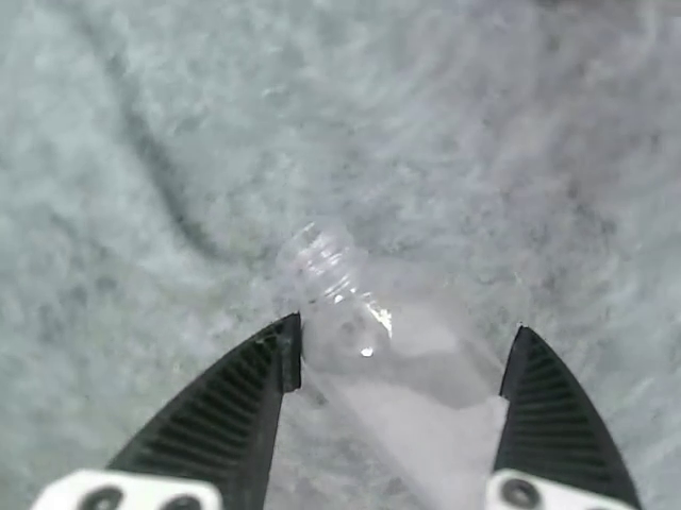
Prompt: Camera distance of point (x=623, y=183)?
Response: 14.0 centimeters

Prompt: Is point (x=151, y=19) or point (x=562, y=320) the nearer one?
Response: point (x=151, y=19)

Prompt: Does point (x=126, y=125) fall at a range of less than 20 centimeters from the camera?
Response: yep

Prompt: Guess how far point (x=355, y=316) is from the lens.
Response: 13.3 centimeters

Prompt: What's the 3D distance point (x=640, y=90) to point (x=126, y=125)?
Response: 13.7 centimeters

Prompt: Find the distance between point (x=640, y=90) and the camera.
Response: 13.2 centimeters

